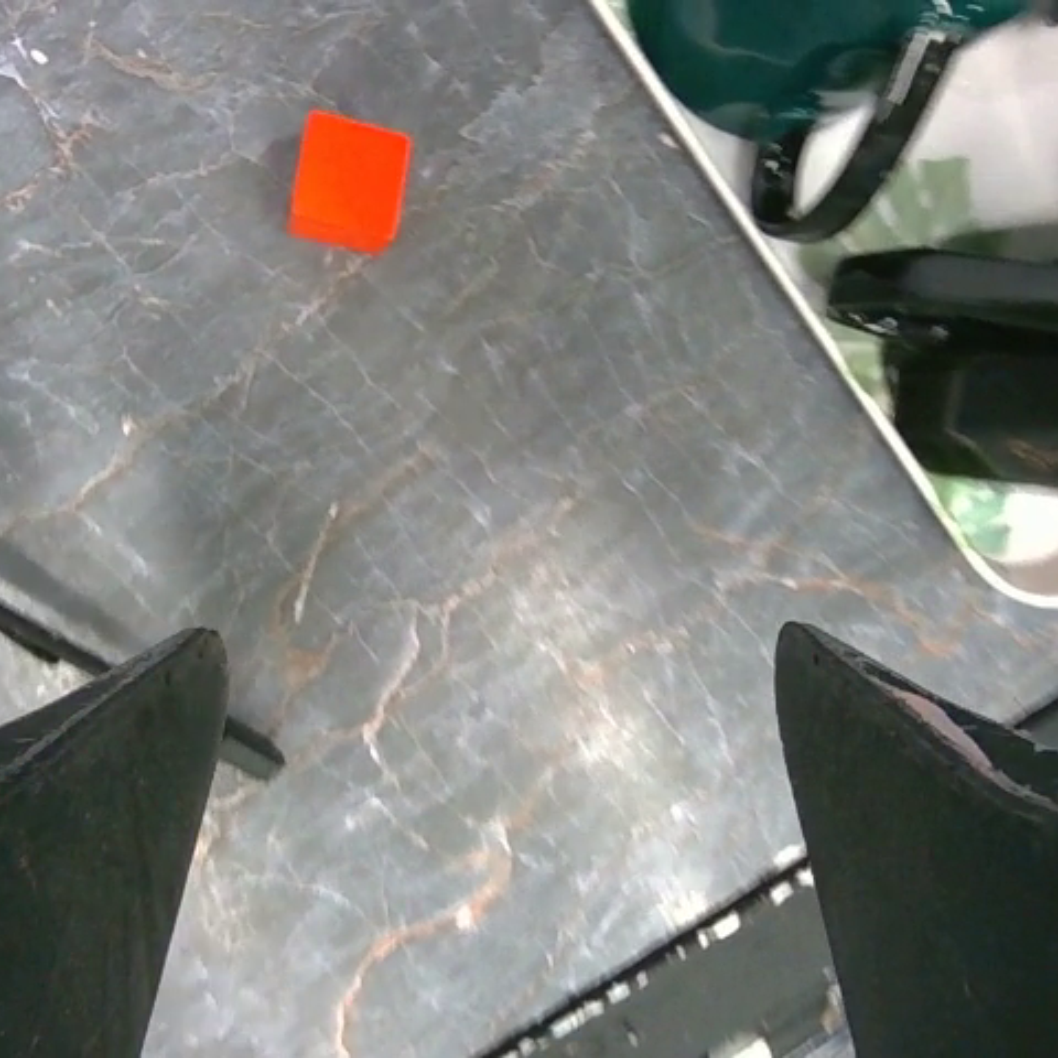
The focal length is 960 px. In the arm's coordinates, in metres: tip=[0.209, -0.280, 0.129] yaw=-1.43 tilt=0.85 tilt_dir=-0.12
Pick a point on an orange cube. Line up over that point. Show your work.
Orange cube: at (353, 155)
Where the gripper would land: (380, 570)
Gap right in the picture ≈ -0.009 m
Gap up in the picture ≈ 0.102 m
Picture right, in the arm's axes = (cos(yaw), sin(yaw)) = (cos(-1.43), sin(-1.43)) = (0.140, -0.990)
Picture up, in the arm's axes = (-sin(yaw), cos(yaw)) = (0.990, 0.140)
Move = gap right × picture right + gap up × picture up = -0.009 × (0.140, -0.990) + 0.102 × (0.990, 0.140) = (0.100, 0.023) m
New position = tip + move = (0.209, -0.280) + (0.100, 0.023) = (0.309, -0.257) m
Distance to move = √(0.100² + 0.023²) = 0.103 m
Lined up before moving (within 0.02 m)? 0.103 ≥ 0.02, so no
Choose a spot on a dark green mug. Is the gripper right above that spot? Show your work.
Dark green mug: at (770, 65)
Where the gripper would land: (380, 570)
Gap right in the picture ≈ 0.091 m
Gap up in the picture ≈ 0.127 m
Picture right, in the arm's axes = (cos(yaw), sin(yaw)) = (cos(-1.43), sin(-1.43)) = (0.140, -0.990)
Picture up, in the arm's axes = (-sin(yaw), cos(yaw)) = (0.990, 0.140)
Move = gap right × picture right + gap up × picture up = 0.091 × (0.140, -0.990) + 0.127 × (0.990, 0.140) = (0.138, -0.072) m
New position = tip + move = (0.209, -0.280) + (0.138, -0.072) = (0.347, -0.352) m
Distance to move = √(0.138² + (-0.072)²) = 0.156 m
Lined up (within 0.02 m)? 0.156 ≥ 0.02, so no
